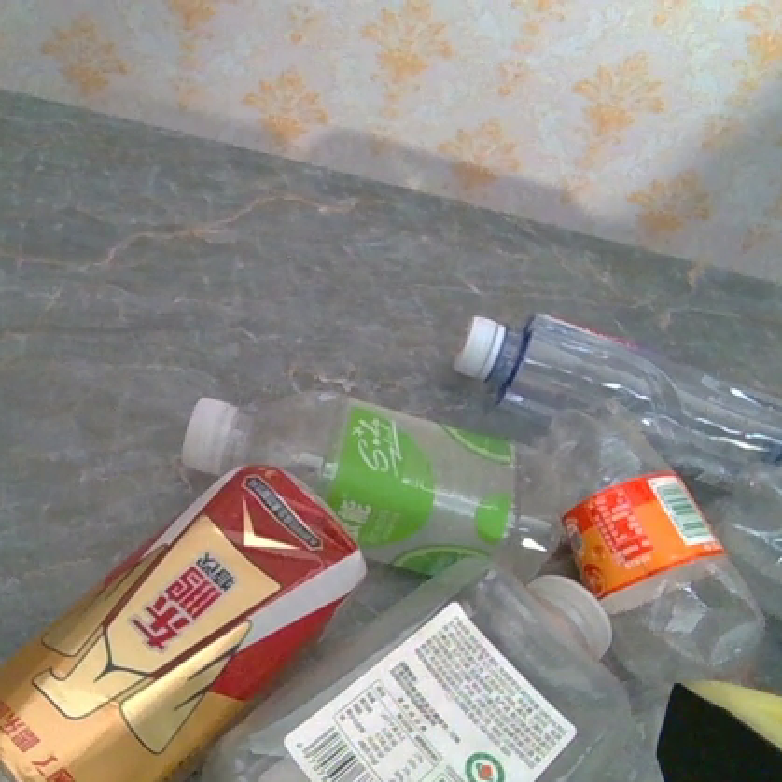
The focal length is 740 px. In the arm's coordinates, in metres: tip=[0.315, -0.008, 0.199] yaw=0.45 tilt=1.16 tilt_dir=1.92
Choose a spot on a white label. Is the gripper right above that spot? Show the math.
White label: pixel (441, 736)
Where the gripper would land: below the picture
Offset right in the picture ≈ 0.077 m
Offset up in the picture ≈ 0.048 m
Picture right, in the arm's axes = (cos(yaw), sin(yaw)) = (cos(0.45), sin(0.45)) = (0.900, 0.435)
Picture up, in the arm's axes = (-sin(yaw), cos(yaw)) = (-0.435, 0.900)
Move = offset right × picture right + offset up × picture up = 0.077 × (0.900, 0.435) + 0.048 × (-0.435, 0.900) = (0.048, 0.077) m
Target = tip + move = (0.315, -0.008) + (0.048, 0.077) = (0.363, 0.069) m
Length of the move = √(0.048² + 0.077²) = 0.091 m
Lined up (within 0.02 m)? 0.091 ≥ 0.02, so no
